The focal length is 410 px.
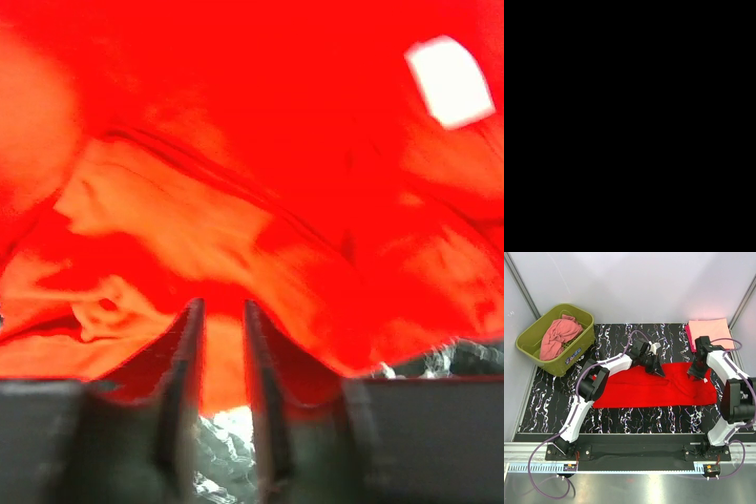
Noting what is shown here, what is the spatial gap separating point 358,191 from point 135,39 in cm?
10.8

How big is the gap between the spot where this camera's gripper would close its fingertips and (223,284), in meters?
0.05

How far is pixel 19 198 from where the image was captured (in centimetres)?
18.2

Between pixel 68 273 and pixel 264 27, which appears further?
pixel 68 273

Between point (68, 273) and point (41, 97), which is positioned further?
point (68, 273)

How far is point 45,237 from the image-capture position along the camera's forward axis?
18.6cm

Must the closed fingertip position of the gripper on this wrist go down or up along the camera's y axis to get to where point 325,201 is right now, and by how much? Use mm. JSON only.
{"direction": "up", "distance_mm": 43}

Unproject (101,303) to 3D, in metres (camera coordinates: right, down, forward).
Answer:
(-0.078, 0.027, 0.209)

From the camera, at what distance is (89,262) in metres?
0.19

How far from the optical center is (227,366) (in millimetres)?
251

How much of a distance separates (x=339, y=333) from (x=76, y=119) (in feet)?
0.51

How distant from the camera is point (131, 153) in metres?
0.17

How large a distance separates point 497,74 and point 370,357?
14.1 cm

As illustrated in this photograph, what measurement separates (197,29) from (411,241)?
12.6cm

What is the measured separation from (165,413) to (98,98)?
4.99 inches

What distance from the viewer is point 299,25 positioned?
5.79 inches

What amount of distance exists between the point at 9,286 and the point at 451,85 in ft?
0.66

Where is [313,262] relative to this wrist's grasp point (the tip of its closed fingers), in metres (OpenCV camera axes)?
(0.039, -0.016, 0.044)

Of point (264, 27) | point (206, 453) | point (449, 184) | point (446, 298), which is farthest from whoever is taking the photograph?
point (206, 453)

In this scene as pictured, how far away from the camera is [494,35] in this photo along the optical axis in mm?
148

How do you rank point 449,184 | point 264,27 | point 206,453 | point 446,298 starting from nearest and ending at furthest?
point 264,27 → point 449,184 → point 446,298 → point 206,453

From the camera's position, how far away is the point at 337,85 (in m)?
0.16

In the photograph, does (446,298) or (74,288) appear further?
(446,298)

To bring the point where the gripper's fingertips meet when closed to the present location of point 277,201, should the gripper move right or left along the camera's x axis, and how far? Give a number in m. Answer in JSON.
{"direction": "right", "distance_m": 0.022}

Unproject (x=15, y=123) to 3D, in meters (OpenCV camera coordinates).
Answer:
(-0.096, -0.052, 0.161)

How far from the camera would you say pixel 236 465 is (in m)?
0.32

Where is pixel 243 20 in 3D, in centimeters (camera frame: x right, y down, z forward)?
(-0.3, -8.2, 14.6)
